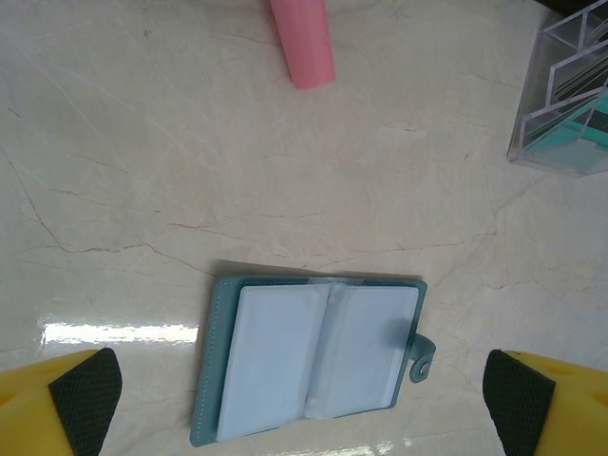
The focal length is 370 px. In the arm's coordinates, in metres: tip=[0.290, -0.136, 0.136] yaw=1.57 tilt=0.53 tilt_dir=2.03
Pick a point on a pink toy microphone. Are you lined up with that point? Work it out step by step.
Pink toy microphone: pixel (302, 26)
Spot straight below the gripper: (194, 251)
Error right in the image ≈ 0.051 m
Error up in the image ≈ 0.108 m
Image right, in the arm's axes = (cos(yaw), sin(yaw)) = (cos(1.57), sin(1.57)) = (0.001, 1.000)
Image up, in the arm's axes = (-sin(yaw), cos(yaw)) = (-1.000, 0.001)
Move = error right · image right + error up · image up = 0.051 · (0.001, 1.000) + 0.108 · (-1.000, 0.001) = (-0.108, 0.051) m
New position = tip + move = (0.290, -0.136) + (-0.108, 0.051) = (0.182, -0.085) m
Distance to move = √((-0.108)² + 0.051²) = 0.119 m
Lined up (within 0.02 m)? 0.119 ≥ 0.02, so no
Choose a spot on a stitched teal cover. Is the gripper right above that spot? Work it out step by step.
Stitched teal cover: pixel (226, 294)
Spot straight below the gripper: (194, 251)
Error right in the image ≈ 0.014 m
Error up in the image ≈ -0.024 m
Image right, in the arm's axes = (cos(yaw), sin(yaw)) = (cos(1.57), sin(1.57)) = (0.001, 1.000)
Image up, in the arm's axes = (-sin(yaw), cos(yaw)) = (-1.000, 0.001)
Move = error right · image right + error up · image up = 0.014 · (0.001, 1.000) + (-0.024) · (-1.000, 0.001) = (0.024, 0.014) m
New position = tip + move = (0.290, -0.136) + (0.024, 0.014) = (0.314, -0.122) m
Distance to move = √(0.024² + 0.014²) = 0.028 m
Lined up (within 0.02 m)? 0.028 ≥ 0.02, so no
